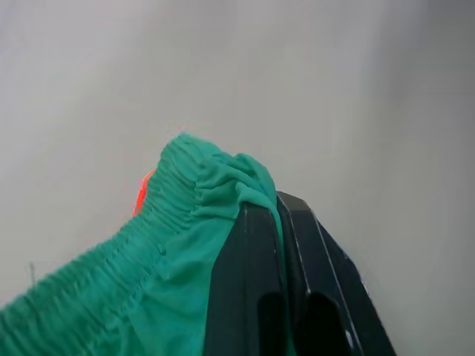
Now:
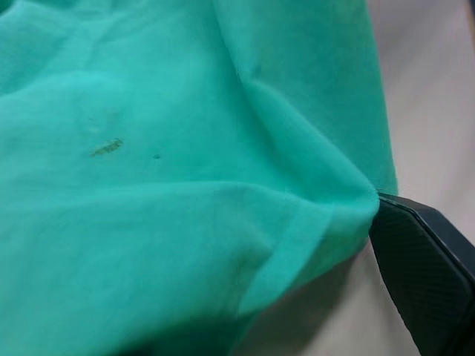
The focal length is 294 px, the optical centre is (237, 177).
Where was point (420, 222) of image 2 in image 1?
on the gripper
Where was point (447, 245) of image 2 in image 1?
on the gripper
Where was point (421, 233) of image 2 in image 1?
on the gripper
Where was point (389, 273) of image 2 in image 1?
on the gripper
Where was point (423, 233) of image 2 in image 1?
on the gripper
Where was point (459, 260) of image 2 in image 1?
on the gripper
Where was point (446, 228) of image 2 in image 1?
on the gripper
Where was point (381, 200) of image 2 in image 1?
on the gripper
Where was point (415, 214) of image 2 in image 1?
on the gripper
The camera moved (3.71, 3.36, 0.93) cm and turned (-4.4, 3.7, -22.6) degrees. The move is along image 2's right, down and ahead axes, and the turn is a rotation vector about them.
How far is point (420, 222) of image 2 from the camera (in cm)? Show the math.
Same point in image 1: it moves with the camera, so can't triangulate
Depth by eye ≈ 6.9 cm
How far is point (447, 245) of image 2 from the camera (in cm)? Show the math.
Same point in image 1: it moves with the camera, so can't triangulate
Depth by eye ≈ 6.2 cm
